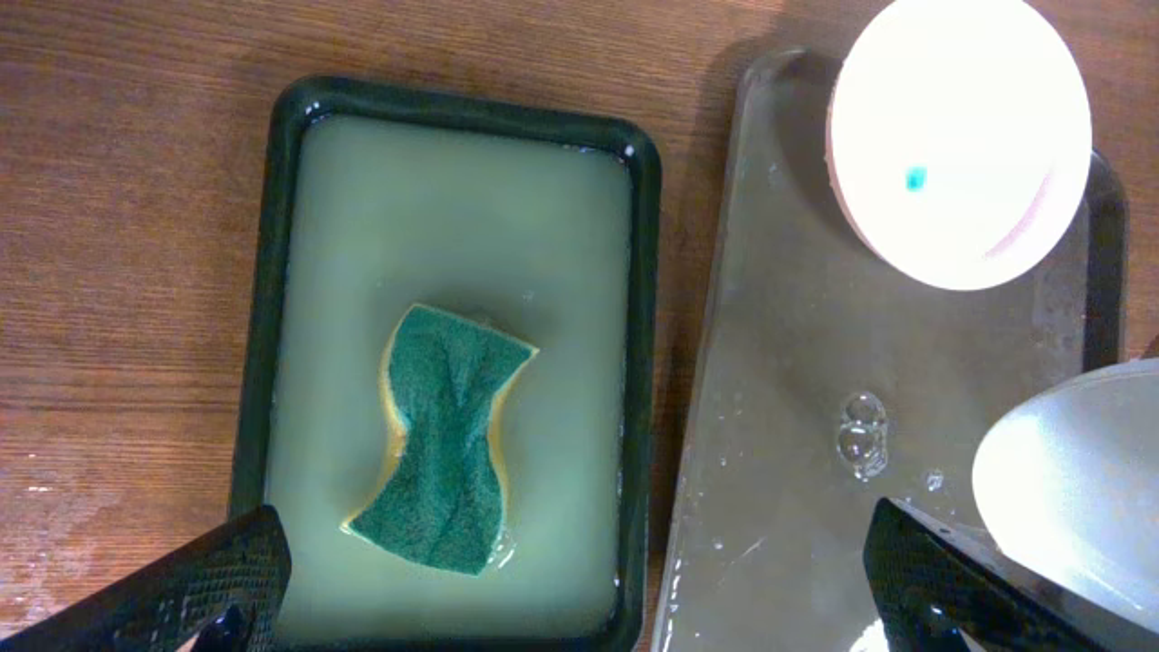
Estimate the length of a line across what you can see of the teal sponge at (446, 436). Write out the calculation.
Real size ≈ 11.5 cm
Edge pixels: (417, 564), (473, 322)
Apparent size = √((473 - 417)² + (564 - 322)²) = 248 px
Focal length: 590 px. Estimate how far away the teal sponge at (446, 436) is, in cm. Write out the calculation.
Depth = focal length × real size / apparent size = 590 × 11.5 / 248 = 27.4 cm
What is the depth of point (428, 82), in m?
0.325
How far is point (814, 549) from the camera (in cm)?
34.4
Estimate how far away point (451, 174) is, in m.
0.315
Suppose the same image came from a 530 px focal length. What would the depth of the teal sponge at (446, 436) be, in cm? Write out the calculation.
Depth = focal length × real size / apparent size = 530 × 11.5 / 248 = 24.6 cm
